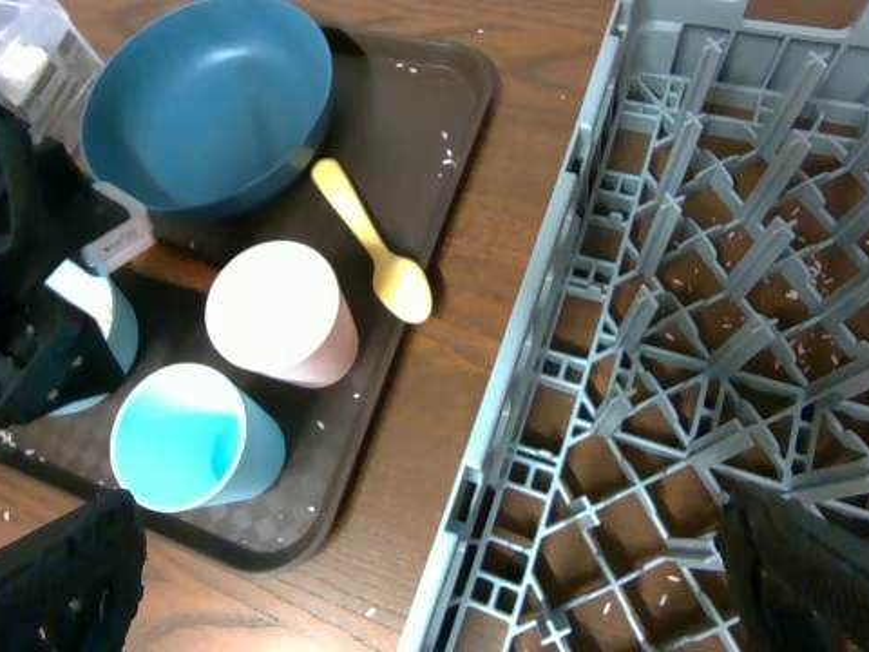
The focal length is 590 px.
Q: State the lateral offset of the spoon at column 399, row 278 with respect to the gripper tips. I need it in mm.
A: 16mm to the left
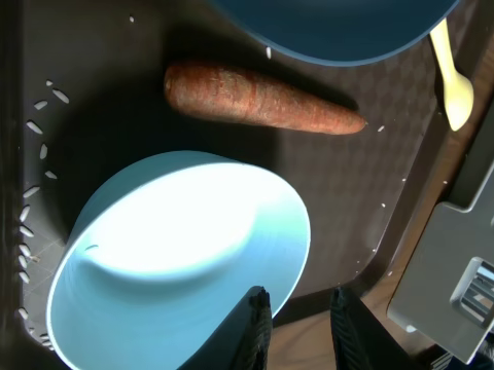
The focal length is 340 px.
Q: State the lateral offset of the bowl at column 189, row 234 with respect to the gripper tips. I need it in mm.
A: 60mm to the left
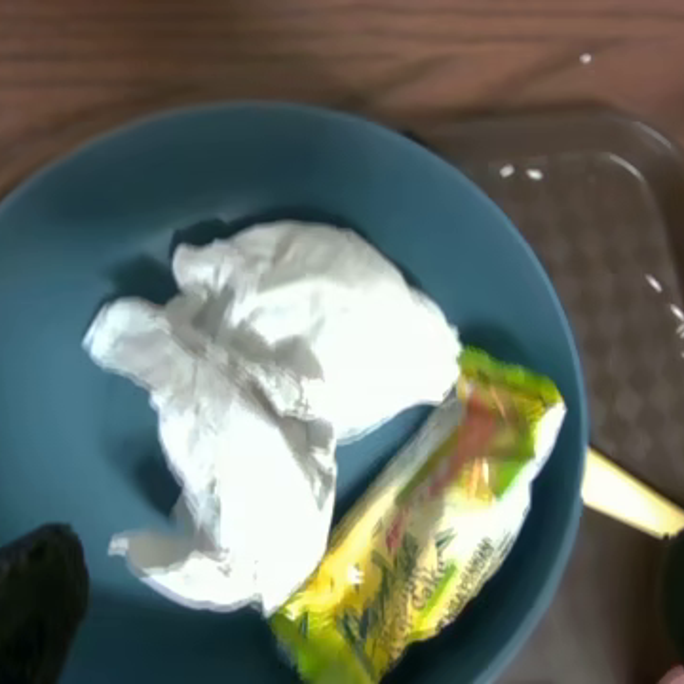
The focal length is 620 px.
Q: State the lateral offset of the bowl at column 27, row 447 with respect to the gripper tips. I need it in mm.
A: 107mm to the left
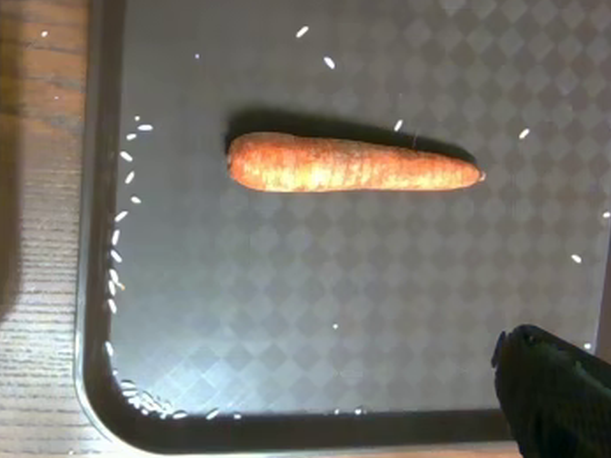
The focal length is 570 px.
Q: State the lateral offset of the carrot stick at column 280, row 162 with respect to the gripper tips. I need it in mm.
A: 26mm to the right
